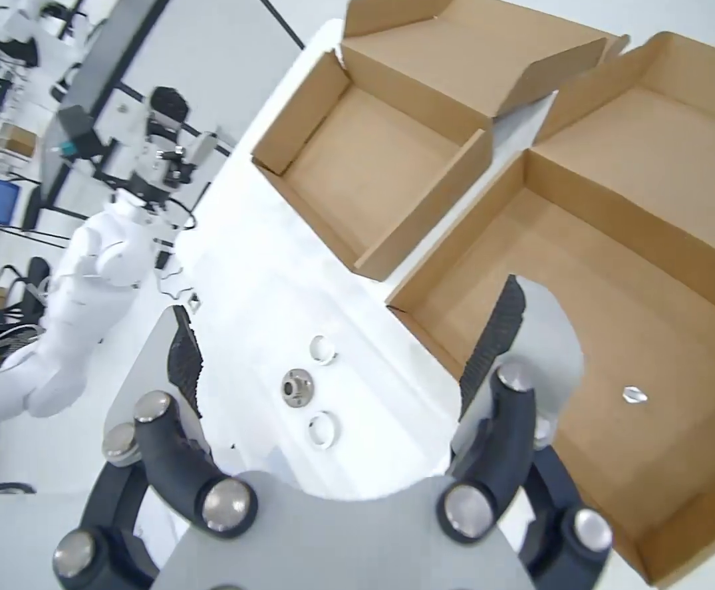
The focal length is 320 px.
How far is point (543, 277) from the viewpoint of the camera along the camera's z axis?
0.345 metres

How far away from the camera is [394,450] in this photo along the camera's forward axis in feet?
1.288

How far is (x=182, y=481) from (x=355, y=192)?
47.0 cm

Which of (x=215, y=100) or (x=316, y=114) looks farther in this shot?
(x=215, y=100)

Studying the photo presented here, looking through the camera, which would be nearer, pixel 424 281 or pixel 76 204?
pixel 424 281

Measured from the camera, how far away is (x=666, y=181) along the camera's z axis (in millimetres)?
278

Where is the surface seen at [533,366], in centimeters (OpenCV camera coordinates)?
(4.5, 1.9, 8.4)

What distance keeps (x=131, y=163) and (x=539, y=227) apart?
35.27 inches

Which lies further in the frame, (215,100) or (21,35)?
(21,35)

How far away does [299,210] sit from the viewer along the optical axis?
18.49 inches

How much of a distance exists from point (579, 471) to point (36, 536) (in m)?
0.557

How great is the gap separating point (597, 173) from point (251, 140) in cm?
60.9

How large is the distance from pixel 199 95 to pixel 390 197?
0.645 meters

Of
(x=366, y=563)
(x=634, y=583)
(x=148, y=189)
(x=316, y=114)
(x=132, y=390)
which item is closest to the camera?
(x=366, y=563)

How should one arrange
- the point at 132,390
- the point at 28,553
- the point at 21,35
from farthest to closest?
the point at 21,35 > the point at 28,553 > the point at 132,390

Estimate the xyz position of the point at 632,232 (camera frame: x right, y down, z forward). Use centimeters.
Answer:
(25.3, -5.7, 28.8)

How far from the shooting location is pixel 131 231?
1.429 feet

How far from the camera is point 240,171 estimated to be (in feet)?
2.138

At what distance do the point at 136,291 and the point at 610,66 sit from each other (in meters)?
0.693

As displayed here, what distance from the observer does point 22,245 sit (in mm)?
3052

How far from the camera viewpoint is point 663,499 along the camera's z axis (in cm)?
26.1

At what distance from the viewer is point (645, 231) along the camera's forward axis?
0.273m

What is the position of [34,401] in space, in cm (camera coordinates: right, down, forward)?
(-52.5, 17.3, 48.5)
